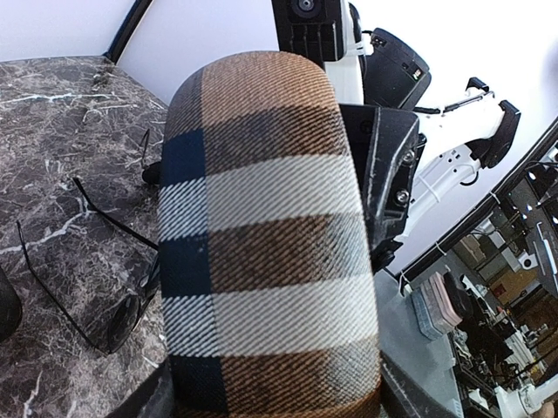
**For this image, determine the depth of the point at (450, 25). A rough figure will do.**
0.50 m

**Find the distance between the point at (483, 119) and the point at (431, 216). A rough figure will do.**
0.43 m

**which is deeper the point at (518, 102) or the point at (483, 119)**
The point at (518, 102)

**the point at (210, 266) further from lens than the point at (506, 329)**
No

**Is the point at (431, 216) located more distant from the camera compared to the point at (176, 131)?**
Yes

